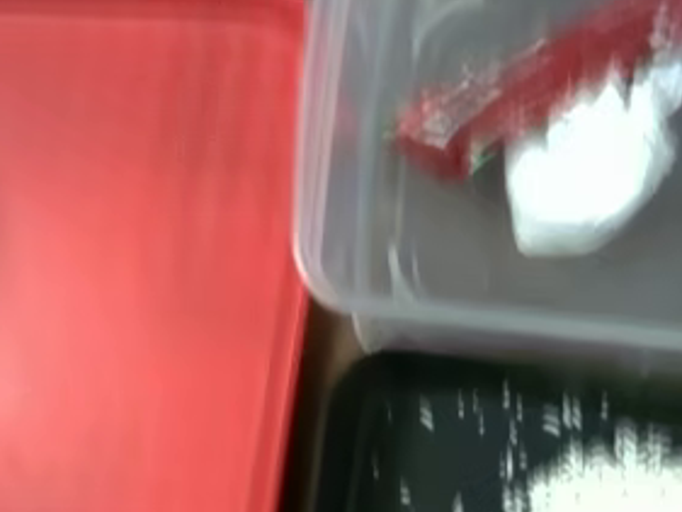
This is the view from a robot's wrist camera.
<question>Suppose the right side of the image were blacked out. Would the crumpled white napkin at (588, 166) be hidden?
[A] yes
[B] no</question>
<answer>[A]</answer>
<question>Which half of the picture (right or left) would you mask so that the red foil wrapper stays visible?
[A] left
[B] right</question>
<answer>[A]</answer>
